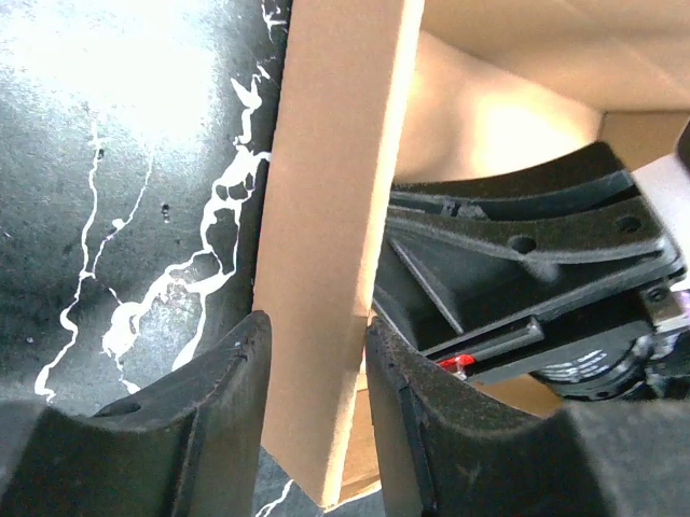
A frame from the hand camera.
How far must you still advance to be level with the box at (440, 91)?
Around 0.125 m forward.
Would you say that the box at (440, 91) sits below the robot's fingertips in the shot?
No.
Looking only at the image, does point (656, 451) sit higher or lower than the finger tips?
Point (656, 451) is lower in the image.
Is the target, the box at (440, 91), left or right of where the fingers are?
Right, that's it.
